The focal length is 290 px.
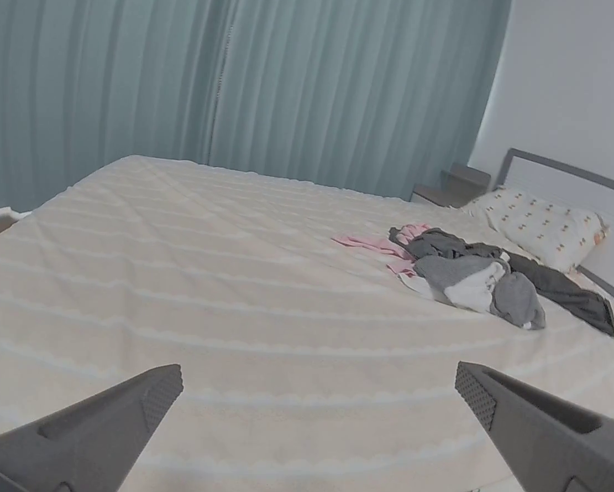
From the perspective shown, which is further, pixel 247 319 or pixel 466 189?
pixel 466 189

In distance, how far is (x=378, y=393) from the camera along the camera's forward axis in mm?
325

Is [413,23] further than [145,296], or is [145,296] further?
[413,23]

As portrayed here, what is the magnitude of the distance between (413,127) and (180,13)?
1384mm

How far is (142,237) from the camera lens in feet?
1.706

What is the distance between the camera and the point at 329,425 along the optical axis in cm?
27.5

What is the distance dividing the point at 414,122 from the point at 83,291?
173.0 cm

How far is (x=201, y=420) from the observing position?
24.8 cm

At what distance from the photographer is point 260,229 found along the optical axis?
67.8 cm

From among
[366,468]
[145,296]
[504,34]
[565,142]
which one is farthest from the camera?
[504,34]

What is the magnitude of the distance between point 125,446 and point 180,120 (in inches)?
56.25

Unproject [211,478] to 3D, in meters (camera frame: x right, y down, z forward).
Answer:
(-0.082, 0.198, 0.200)

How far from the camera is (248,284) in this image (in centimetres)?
47.4

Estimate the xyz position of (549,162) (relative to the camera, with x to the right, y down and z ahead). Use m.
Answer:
(1.303, -0.429, 1.199)

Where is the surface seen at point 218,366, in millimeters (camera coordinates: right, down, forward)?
(-103, 140, 315)

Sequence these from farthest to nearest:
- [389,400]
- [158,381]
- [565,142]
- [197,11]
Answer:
[565,142] → [197,11] → [389,400] → [158,381]

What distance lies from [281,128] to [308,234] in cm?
87.7

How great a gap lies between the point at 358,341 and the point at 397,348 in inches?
2.37

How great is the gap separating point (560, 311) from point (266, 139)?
1.380m

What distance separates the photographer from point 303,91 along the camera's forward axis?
4.312ft

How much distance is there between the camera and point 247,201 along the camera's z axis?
2.773 feet

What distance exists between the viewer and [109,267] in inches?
16.26

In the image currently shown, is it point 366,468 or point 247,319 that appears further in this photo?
point 247,319
